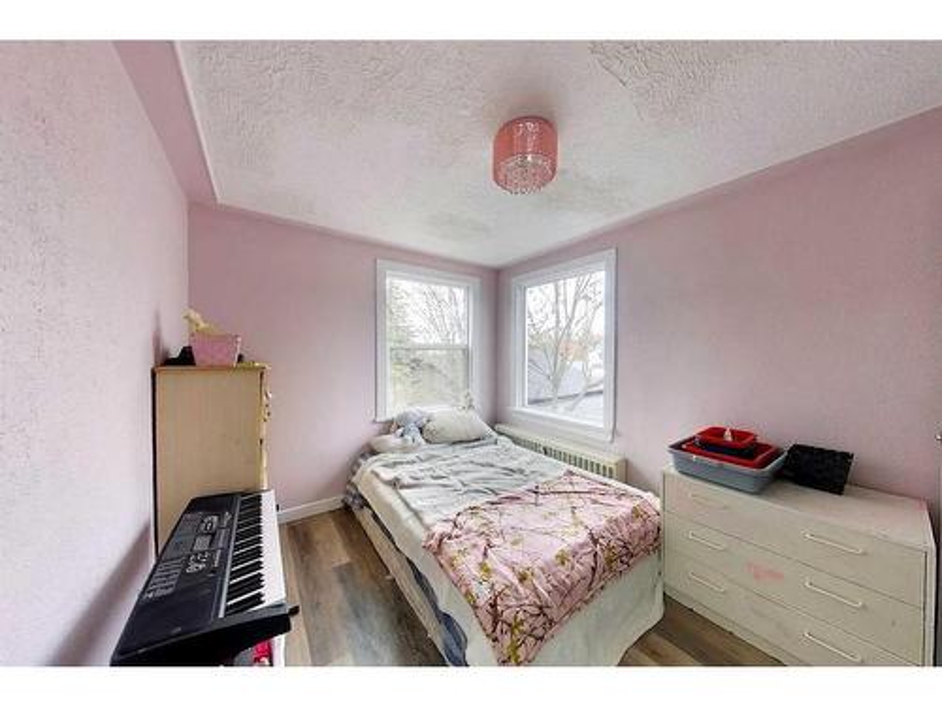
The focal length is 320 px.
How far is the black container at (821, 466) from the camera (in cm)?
146.7
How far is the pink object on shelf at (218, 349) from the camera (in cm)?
135.4
